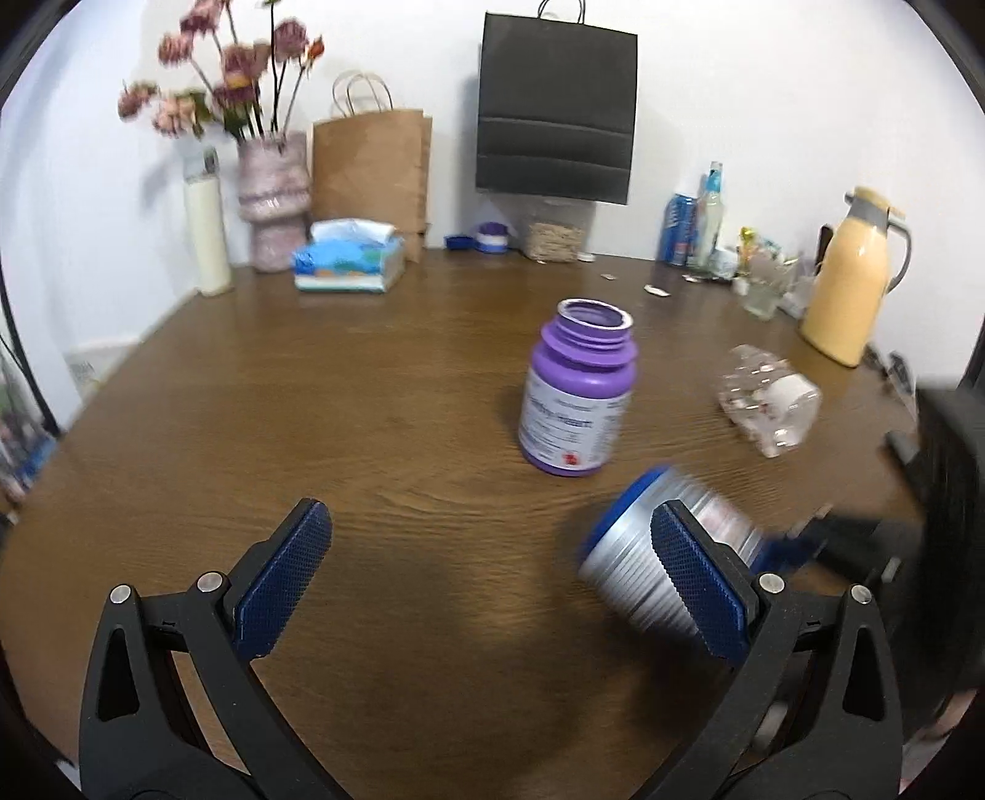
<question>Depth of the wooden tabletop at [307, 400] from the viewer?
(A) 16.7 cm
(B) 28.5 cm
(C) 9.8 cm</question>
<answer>B</answer>
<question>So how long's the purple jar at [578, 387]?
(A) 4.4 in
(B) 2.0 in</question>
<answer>A</answer>
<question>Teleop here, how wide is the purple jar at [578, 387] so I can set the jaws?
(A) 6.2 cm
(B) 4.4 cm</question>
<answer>A</answer>
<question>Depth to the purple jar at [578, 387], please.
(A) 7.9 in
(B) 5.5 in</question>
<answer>A</answer>
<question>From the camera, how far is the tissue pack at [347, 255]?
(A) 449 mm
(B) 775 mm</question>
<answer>A</answer>
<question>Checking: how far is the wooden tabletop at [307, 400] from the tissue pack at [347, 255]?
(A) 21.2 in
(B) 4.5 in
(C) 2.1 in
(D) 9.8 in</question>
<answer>D</answer>
